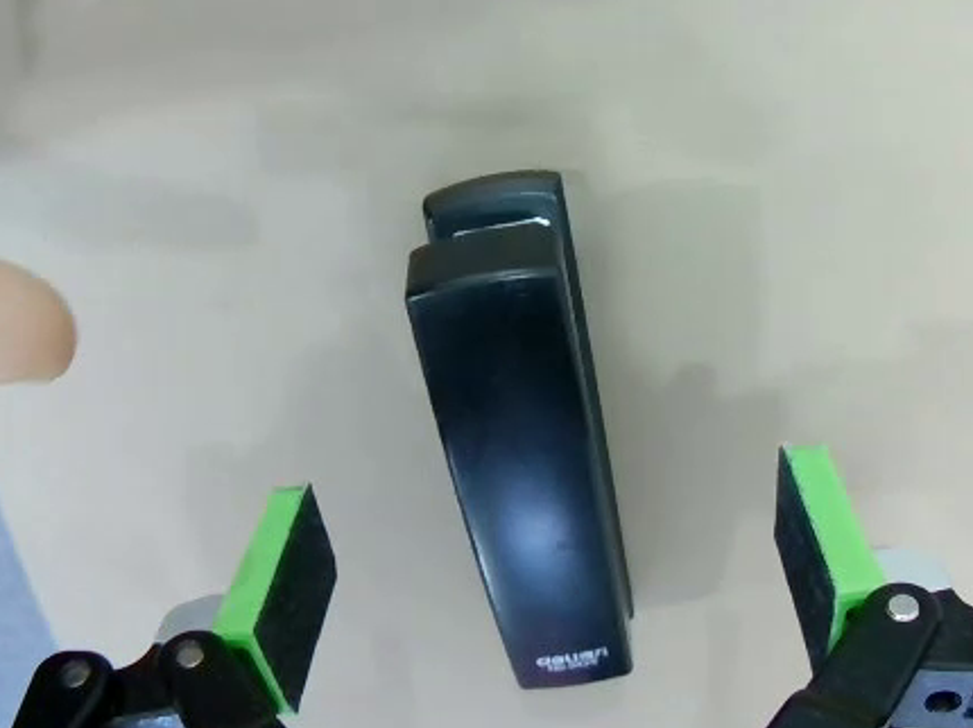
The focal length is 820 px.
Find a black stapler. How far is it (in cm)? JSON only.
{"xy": [517, 446], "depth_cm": 14.4}
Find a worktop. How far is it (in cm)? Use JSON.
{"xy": [781, 41], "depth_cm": 18.3}
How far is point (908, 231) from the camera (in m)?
0.188
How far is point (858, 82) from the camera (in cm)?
18.3
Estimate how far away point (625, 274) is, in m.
0.194
